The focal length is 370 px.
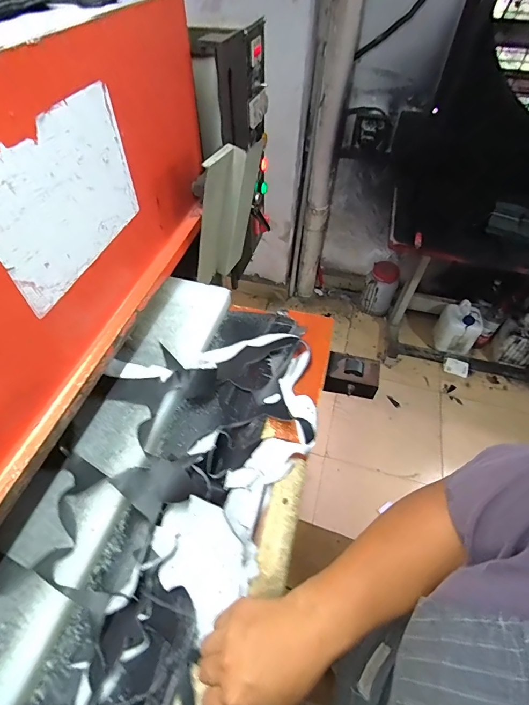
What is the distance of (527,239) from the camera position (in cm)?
130.4

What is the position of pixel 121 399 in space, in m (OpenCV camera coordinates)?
(-0.217, 0.071, 0.556)

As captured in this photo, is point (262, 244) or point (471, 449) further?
point (262, 244)

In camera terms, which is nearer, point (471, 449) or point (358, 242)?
point (471, 449)

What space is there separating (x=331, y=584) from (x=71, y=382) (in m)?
0.391

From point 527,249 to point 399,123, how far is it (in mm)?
711

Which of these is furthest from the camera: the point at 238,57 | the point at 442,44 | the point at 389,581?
the point at 442,44

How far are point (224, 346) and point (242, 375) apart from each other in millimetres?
85

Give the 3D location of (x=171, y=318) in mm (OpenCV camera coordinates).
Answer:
(-168, -61, 665)

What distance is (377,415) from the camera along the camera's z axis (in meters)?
1.717

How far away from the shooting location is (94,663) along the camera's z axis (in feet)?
1.256

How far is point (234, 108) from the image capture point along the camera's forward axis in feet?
2.310

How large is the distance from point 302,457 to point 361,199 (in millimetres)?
1663

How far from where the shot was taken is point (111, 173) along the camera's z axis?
0.489m

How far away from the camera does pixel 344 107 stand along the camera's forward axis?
4.792ft

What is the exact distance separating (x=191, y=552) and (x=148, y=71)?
0.649m

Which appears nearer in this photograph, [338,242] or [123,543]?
[123,543]

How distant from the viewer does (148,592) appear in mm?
419

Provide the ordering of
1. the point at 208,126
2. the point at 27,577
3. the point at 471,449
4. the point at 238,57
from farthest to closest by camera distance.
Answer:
the point at 471,449
the point at 208,126
the point at 238,57
the point at 27,577

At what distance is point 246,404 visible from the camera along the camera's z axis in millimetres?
575

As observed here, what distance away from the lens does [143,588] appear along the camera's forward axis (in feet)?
1.387

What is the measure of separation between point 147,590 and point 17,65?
0.548m

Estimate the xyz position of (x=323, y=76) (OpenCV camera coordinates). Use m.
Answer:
(0.226, -1.062, 1.409)
